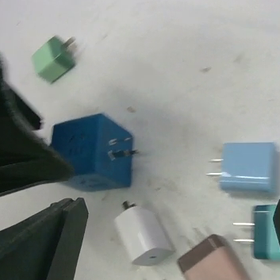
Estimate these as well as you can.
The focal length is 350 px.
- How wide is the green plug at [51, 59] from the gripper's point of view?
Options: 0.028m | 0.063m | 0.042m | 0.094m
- 0.063m
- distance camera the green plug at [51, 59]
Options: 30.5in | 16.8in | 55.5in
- 16.8in
